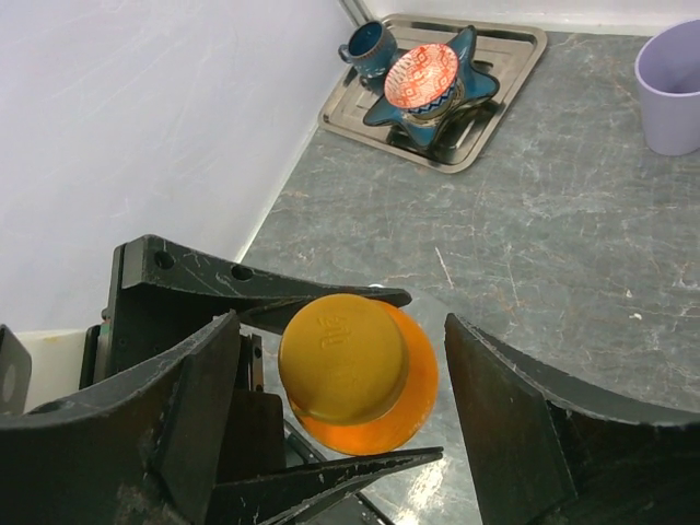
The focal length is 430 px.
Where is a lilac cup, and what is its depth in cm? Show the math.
Pixel: (667, 66)
Edge pixels: (667, 28), (667, 154)
Span in pixels = 154 - 28 = 126 px
Actual span ~ 13.6 cm
Depth = focal length * actual span / span in pixels = 430 * 13.6 / 126 = 46.4 cm
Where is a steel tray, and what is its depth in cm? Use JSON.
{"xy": [509, 49], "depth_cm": 65.5}
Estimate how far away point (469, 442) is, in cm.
12.0
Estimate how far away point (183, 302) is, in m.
0.172
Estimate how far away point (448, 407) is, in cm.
52.5
